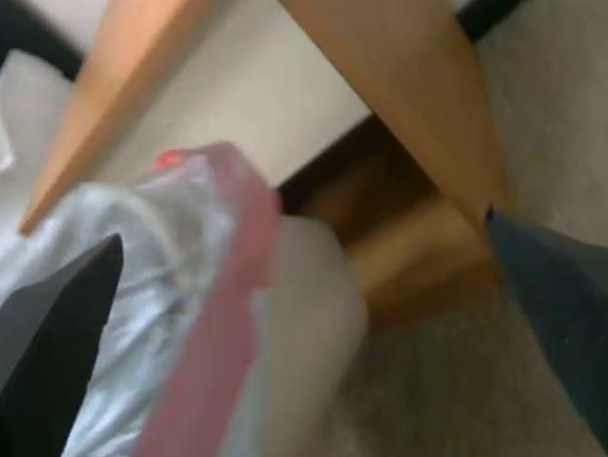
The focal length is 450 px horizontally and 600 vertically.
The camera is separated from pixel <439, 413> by 553 mm.
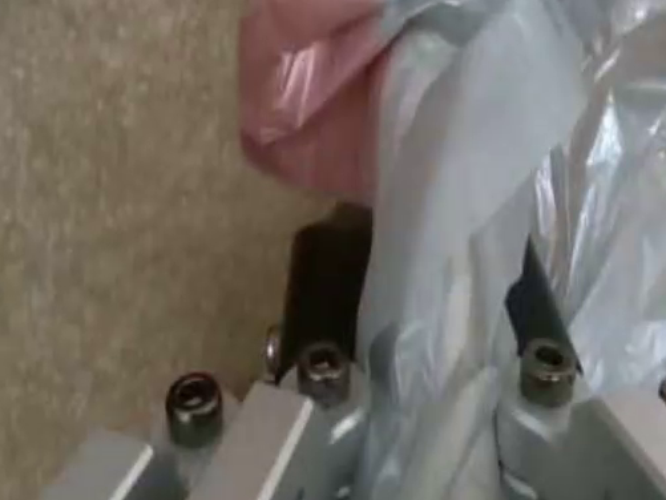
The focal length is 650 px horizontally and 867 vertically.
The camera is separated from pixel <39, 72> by 354 mm.
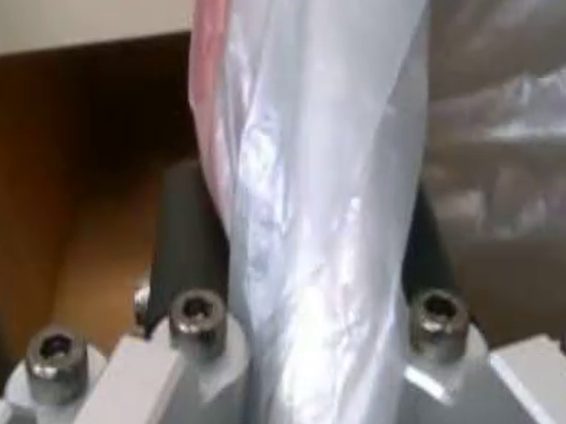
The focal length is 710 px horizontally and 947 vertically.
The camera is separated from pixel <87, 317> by 557 mm.
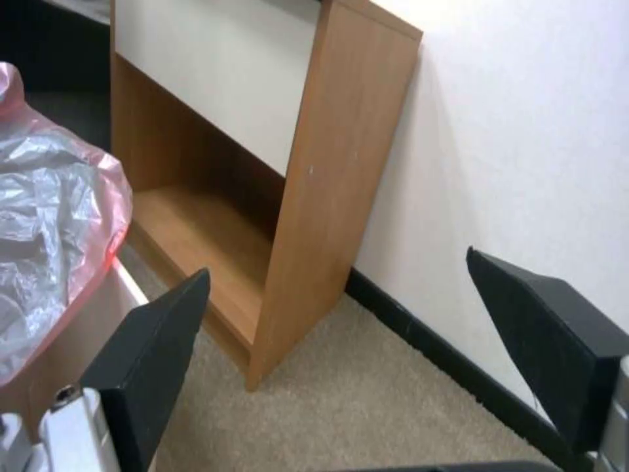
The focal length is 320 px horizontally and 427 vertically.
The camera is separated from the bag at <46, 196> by 206 mm.
